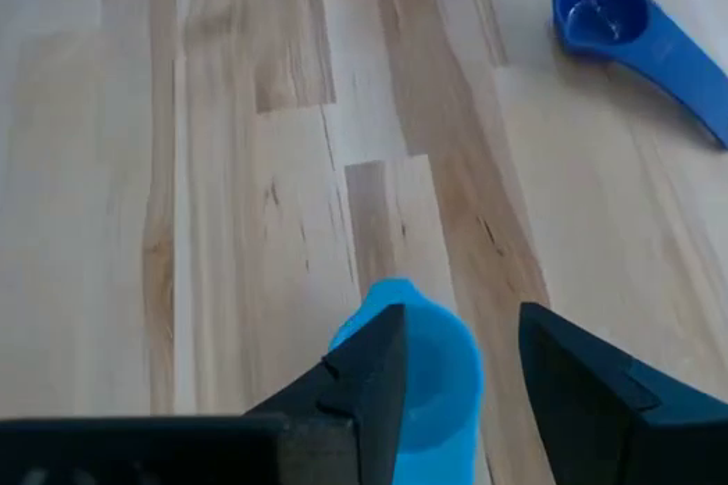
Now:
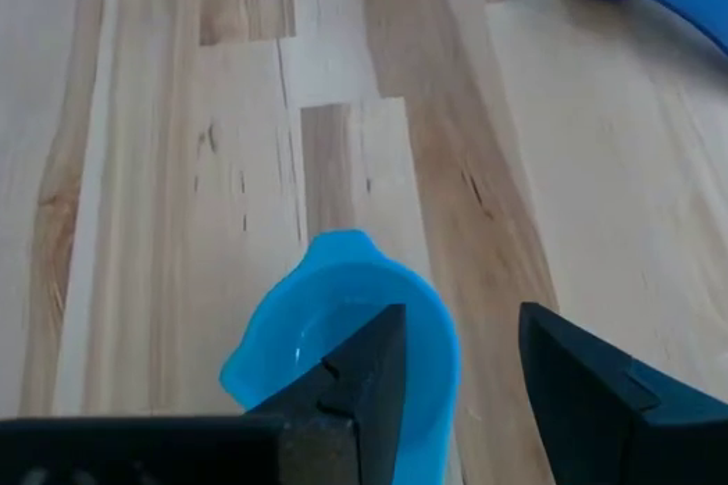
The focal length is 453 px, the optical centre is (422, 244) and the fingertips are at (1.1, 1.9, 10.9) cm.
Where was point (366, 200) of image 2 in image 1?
[402, 244]
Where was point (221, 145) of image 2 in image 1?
[283, 200]
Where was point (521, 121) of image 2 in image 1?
[524, 172]
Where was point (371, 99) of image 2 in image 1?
[401, 156]
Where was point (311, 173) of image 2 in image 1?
[357, 222]
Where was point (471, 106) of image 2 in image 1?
[483, 160]
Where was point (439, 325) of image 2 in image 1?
[466, 349]
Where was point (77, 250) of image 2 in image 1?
[177, 294]
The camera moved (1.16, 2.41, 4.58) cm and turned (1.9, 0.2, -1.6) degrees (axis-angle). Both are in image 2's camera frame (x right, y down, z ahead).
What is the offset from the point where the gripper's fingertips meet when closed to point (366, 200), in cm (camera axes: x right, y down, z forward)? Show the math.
Match in image 1: (402, 244)
Lens distortion: small
With the camera's turn undone = (402, 244) rotated by (-1.9, -0.2, 1.6) degrees = (400, 258)
Parallax in y = 258 - 200 = 58 px
Pixels from centre = 258 - 244 = 14 px
Depth = (focal length · move down - pixels from centre · move ahead) / parallax = (453 · 2.41 - 14 · 4.58) / 58 = (1091.73 - 64.12) / 58 = 1027.61 / 58 = 17.7 cm
Right of the camera = (x - centre x) · depth / focal length = (366 - 422) · 17.7 / 453 = -2.2 cm
Down from the camera = (y - centre y) · depth / focal length = (200 - 244) · 17.7 / 453 = -1.7 cm
Offset = (right, down, depth) - fingertips = (-2.2, -1.7, 17.7) - (1.1, 1.9, 10.9) = (-3.3, -3.6, 6.8) cm
Would closing now pinch that exact spot? no
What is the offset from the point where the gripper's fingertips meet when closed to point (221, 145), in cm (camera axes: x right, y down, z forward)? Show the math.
Match in image 1: (283, 200)
Lens distortion: small
With the camera's turn undone = (283, 200) rotated by (-1.9, -0.2, 1.6) degrees = (283, 211)
Parallax in y = 211 - 145 = 66 px
Pixels from centre = 211 - 244 = -33 px
Depth = (focal length · move down - pixels from centre · move ahead) / parallax = (453 · 2.41 - (-33) · 4.58) / 66 = (1091.73 - (-151.14)) / 66 = 1242.87 / 66 = 18.8 cm
Right of the camera = (x - centre x) · depth / focal length = (221 - 422) · 18.8 / 453 = -8.3 cm
Down from the camera = (y - centre y) · depth / focal length = (145 - 244) · 18.8 / 453 = -4.1 cm
Offset = (right, down, depth) - fingertips = (-8.3, -4.1, 18.8) - (1.1, 1.9, 10.9) = (-9.4, -6.0, 7.9) cm
Would closing now pinch that exact spot? no
